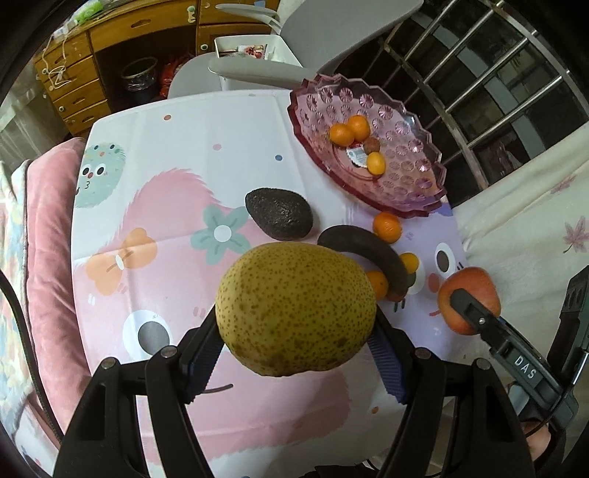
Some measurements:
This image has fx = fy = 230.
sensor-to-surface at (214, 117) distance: 30 centimeters
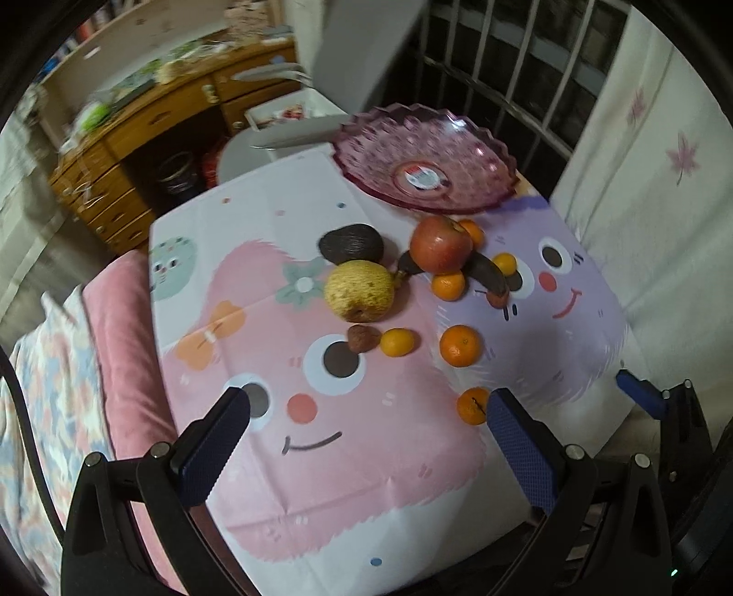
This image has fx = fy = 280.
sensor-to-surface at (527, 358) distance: 31 centimeters
